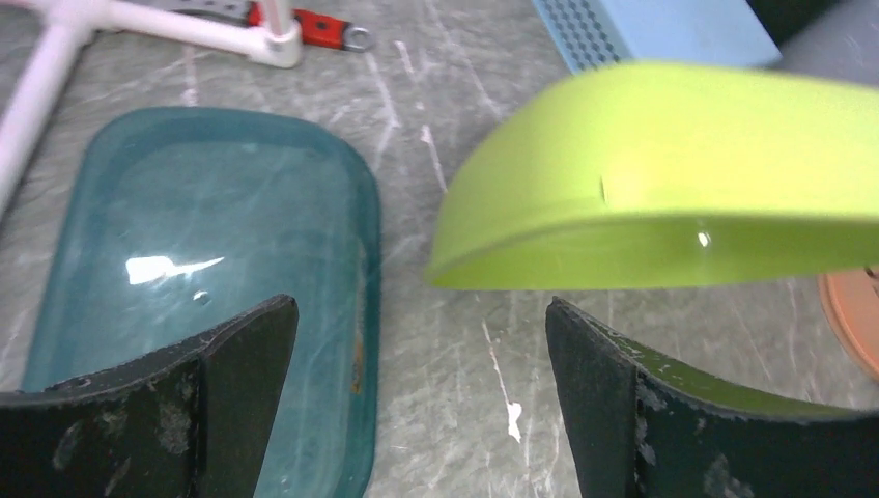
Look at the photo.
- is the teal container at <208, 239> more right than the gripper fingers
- Nope
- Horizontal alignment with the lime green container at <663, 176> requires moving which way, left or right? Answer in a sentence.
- To reach the lime green container at <663, 176>, the hand has to go right.
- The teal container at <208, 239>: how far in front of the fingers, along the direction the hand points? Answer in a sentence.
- Ignoring sideways offset, the teal container at <208, 239> is ahead of the fingertips along the gripper's pointing direction by 18.0 centimetres.
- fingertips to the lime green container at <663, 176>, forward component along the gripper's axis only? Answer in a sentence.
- Measured along the approach axis, the fingertips are short of the lime green container at <663, 176> by 4.9 centimetres.
